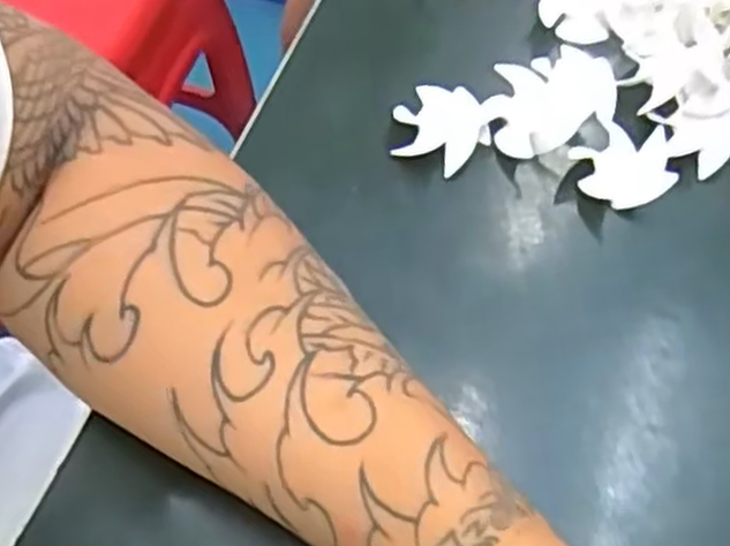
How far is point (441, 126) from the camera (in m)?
0.369
